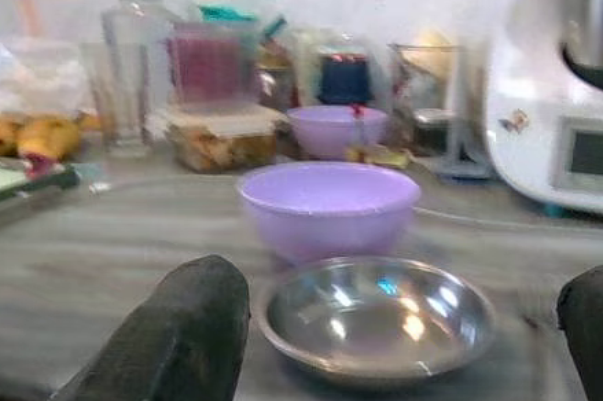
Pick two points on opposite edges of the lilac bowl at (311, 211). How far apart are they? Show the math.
Real size ≈ 12.1 cm
Edge pixels: (251, 218), (416, 199)
Size in pixels = √((416 - 251)² + (218 - 199)²) = 166 px
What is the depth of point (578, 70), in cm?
62.3
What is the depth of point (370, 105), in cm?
88.6
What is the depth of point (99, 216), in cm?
55.0
